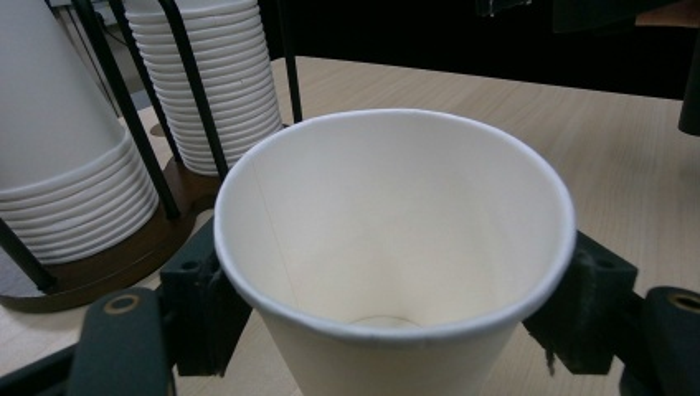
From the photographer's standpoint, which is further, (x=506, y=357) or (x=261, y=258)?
(x=506, y=357)

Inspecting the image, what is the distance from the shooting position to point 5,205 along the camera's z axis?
0.156 meters

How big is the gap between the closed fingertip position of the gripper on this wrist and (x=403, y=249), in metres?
0.013

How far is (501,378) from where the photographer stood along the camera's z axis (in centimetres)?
13.1

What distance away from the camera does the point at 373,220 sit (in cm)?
11.2

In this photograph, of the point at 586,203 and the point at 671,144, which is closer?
the point at 586,203

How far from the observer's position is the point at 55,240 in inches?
6.70

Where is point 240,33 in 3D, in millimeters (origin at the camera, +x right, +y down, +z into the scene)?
(-62, -93, 201)

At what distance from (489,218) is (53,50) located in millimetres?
187

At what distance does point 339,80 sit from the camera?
0.418 meters

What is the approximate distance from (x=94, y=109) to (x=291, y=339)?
174 mm

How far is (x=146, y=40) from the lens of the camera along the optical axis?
0.193 meters

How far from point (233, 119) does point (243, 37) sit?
4.8 cm

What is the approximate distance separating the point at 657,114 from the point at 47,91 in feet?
1.357

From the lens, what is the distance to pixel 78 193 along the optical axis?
0.167m

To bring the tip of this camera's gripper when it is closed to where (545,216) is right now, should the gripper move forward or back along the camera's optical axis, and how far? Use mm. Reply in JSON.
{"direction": "back", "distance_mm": 46}

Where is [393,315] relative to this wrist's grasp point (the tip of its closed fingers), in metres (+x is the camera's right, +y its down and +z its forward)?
(0.007, 0.038, 0.026)

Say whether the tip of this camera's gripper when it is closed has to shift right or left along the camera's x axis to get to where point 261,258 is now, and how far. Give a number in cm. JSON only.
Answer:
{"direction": "left", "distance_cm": 3.0}

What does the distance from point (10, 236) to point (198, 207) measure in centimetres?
8.8

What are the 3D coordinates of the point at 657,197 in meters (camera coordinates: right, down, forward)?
(0.182, -0.001, 0.210)

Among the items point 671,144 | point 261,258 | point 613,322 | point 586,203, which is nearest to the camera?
point 613,322

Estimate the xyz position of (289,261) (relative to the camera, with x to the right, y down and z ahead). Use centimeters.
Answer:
(-1.7, 1.8, 10.2)

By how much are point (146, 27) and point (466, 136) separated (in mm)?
185

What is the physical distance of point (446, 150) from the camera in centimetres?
9.4

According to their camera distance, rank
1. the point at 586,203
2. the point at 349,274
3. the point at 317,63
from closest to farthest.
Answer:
1. the point at 349,274
2. the point at 586,203
3. the point at 317,63

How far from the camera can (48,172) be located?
158mm

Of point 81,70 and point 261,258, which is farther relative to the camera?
point 81,70
